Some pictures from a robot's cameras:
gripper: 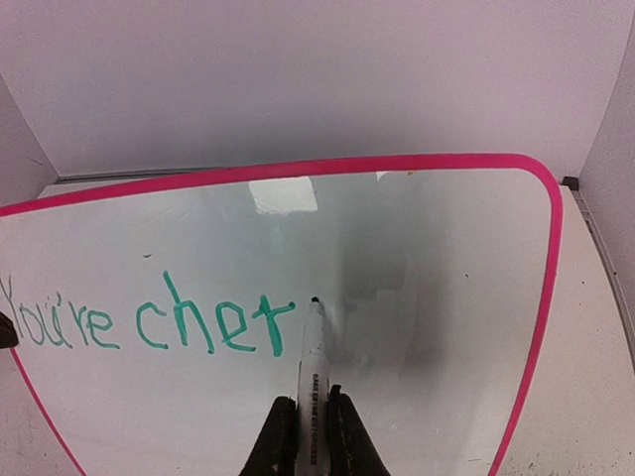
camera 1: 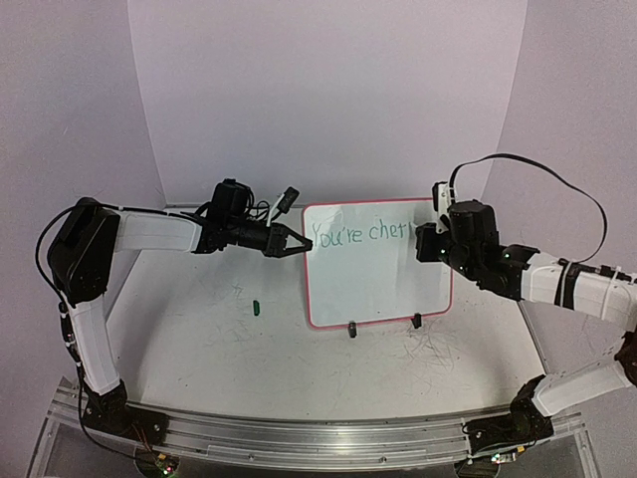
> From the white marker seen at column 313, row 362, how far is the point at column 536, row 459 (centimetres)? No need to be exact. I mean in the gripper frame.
30 cm
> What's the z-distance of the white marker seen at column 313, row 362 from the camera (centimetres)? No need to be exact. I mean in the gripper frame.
10 cm
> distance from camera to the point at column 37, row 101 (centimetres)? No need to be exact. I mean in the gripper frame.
55 cm
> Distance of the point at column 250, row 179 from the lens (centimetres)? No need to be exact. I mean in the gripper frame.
13 cm
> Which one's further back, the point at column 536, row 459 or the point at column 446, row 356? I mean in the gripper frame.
The point at column 536, row 459
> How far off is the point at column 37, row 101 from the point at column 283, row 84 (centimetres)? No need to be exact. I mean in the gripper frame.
57 cm
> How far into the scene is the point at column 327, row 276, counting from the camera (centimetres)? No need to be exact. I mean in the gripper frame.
14 cm
